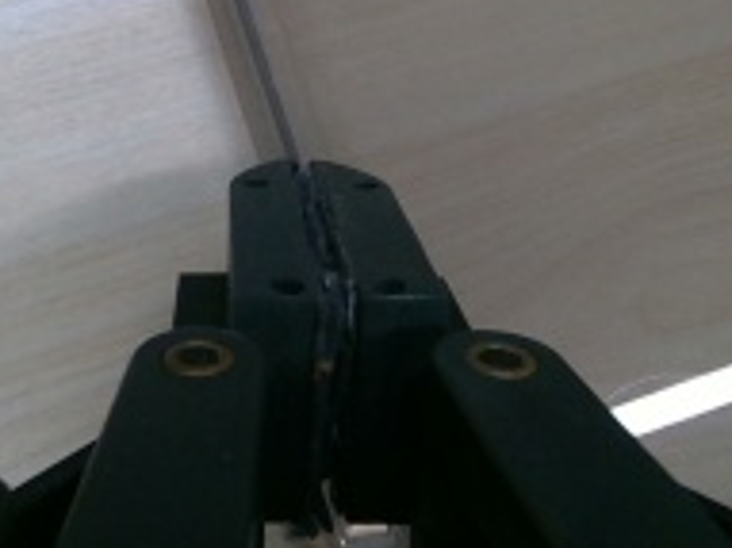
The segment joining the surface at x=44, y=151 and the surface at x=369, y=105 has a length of 48 millimeters.
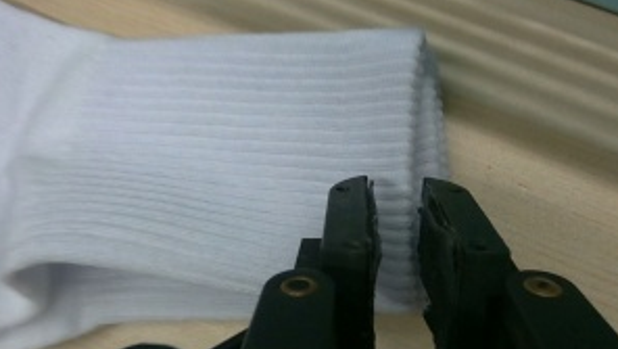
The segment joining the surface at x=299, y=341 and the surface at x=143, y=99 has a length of 105 millimeters.
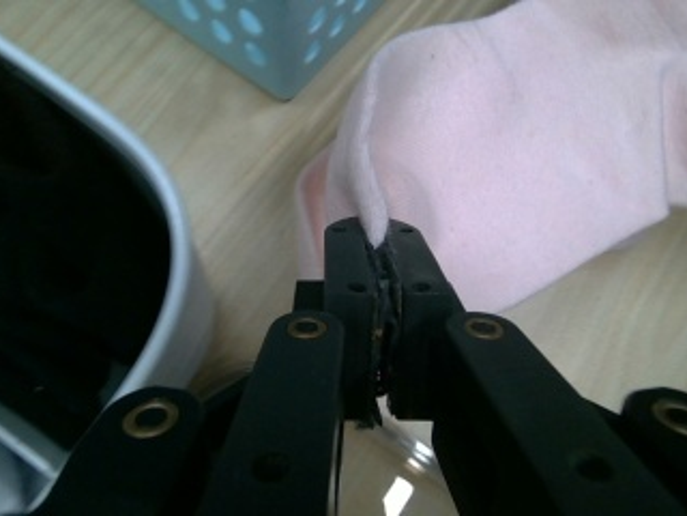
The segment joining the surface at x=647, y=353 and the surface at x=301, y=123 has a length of 157 millimeters.
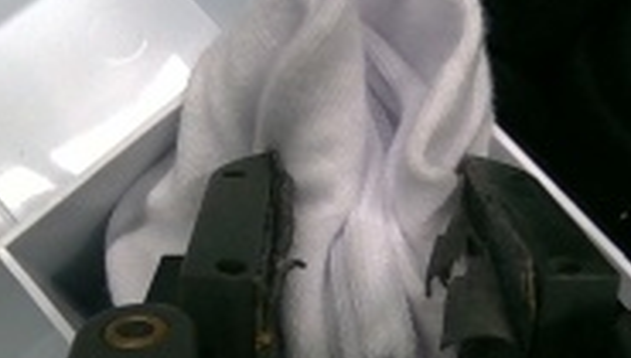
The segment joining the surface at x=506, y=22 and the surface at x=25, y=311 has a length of 89 millimeters.
